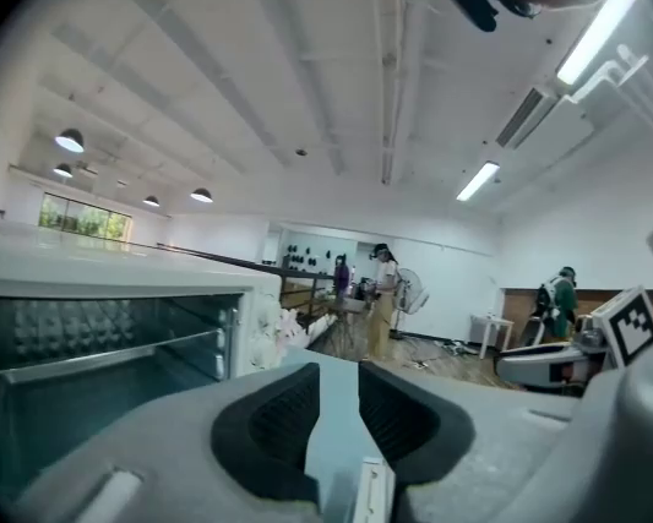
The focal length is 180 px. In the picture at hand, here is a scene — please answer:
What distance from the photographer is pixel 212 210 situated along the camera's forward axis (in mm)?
5147

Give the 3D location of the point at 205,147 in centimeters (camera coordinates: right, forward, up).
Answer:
(-284.2, 357.4, 265.8)

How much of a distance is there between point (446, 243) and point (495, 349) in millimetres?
2617

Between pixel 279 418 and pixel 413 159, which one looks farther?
pixel 413 159

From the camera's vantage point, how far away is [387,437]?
6.3 cm

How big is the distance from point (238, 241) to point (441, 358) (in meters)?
5.565

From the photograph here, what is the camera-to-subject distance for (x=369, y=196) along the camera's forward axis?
4.252 m

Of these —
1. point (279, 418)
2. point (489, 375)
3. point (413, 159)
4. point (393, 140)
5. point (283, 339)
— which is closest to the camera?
point (279, 418)

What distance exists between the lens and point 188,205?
5.089 meters

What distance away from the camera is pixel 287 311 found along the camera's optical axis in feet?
1.610

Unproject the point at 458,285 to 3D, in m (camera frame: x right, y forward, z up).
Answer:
(2.899, 3.456, -0.516)

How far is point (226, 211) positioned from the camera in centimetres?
504.7

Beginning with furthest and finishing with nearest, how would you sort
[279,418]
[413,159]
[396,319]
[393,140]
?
[396,319]
[413,159]
[393,140]
[279,418]

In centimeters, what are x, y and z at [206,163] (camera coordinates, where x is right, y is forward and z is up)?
(-320.4, 421.3, 261.4)

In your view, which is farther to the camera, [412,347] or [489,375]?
[412,347]

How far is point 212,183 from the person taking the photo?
5.290 meters

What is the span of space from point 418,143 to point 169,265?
3.635 metres

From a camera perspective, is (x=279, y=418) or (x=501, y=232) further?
(x=501, y=232)

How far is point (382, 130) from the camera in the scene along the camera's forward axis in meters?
2.535

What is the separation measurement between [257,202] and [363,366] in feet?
17.961

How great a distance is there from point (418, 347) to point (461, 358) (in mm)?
802

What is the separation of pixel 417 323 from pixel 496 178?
3217mm

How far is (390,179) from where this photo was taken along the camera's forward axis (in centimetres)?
384.8
